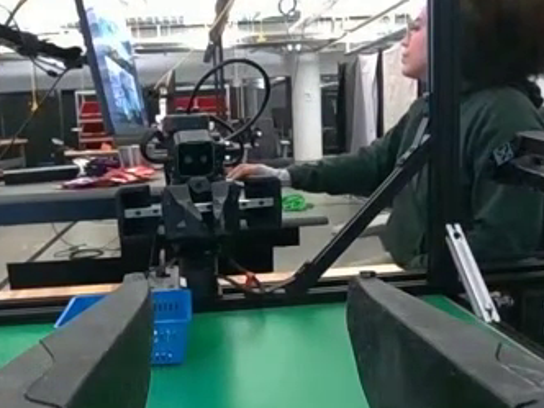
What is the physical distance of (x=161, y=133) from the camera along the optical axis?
0.638 m

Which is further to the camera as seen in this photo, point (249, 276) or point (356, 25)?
point (356, 25)

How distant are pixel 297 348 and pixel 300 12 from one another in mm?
4809

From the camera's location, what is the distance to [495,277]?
827 mm

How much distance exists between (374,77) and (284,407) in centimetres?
501.9

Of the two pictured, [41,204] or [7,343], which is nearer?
[7,343]

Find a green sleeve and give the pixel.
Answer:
(462,135)

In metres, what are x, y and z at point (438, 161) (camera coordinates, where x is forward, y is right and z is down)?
(0.782, 0.230, -0.060)

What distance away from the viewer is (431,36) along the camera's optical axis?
76.6 cm

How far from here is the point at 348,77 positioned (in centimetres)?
536.4

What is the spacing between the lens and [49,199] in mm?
1039

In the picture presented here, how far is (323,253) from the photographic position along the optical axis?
0.776 metres

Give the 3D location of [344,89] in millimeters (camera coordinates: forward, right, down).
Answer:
(5357, 694, -1127)

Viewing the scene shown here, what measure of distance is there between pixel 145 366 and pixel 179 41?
5.034 metres

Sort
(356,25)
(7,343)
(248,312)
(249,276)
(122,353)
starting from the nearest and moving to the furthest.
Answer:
(122,353) → (7,343) → (248,312) → (249,276) → (356,25)

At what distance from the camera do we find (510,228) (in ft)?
2.880

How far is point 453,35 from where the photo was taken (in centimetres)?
76.1

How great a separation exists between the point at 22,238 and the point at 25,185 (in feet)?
5.620
